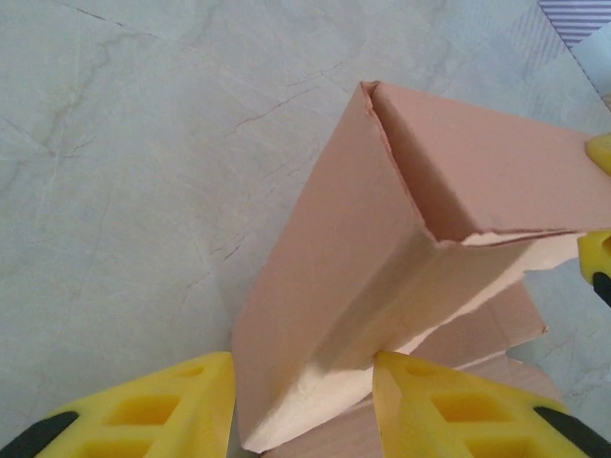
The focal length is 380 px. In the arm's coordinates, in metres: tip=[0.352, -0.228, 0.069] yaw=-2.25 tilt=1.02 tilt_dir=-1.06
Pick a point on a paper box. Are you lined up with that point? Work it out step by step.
Paper box: pixel (433, 197)
Going straight down, the gripper lands at: (303, 371)
Gap right in the image ≈ -0.006 m, after correcting for the viewing angle (in raw pixels, the point is right of the landing spot)
Gap up in the image ≈ 0.021 m
Image right, in the arm's axes = (cos(yaw), sin(yaw)) = (cos(-2.25), sin(-2.25)) = (-0.628, -0.778)
Image up, in the arm's axes = (-sin(yaw), cos(yaw)) = (0.778, -0.628)
Move = gap right × image right + gap up × image up = -0.006 × (-0.628, -0.778) + 0.021 × (0.778, -0.628) = (0.020, -0.009) m
Target = tip + move = (0.352, -0.228) + (0.020, -0.009) = (0.372, -0.237) m
Length of the move = √(0.020² + (-0.009)²) = 0.022 m
Lined up (within 0.02 m)? 0.022 ≥ 0.02, so no
